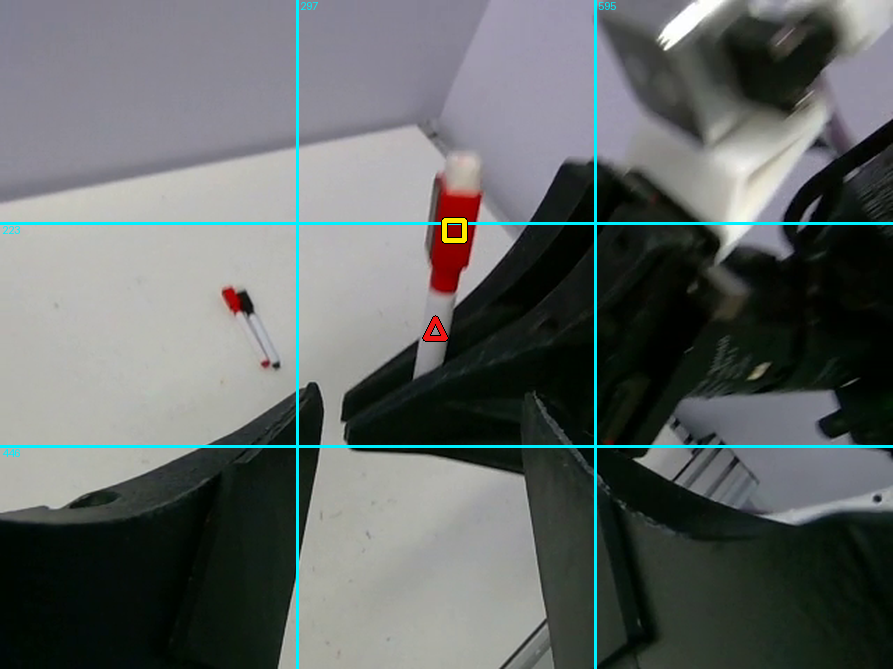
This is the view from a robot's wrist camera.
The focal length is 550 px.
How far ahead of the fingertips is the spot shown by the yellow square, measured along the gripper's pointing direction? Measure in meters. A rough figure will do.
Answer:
0.04 metres
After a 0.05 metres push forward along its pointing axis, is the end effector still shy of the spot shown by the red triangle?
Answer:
no
